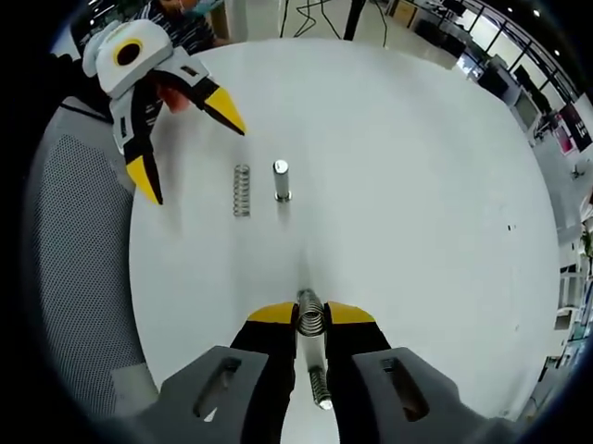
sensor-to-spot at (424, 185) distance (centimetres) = 20.8
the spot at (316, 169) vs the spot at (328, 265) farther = spot at (316, 169)
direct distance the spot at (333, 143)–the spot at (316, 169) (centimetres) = 4.2
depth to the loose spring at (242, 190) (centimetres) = 19.1
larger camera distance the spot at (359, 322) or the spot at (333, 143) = spot at (333, 143)
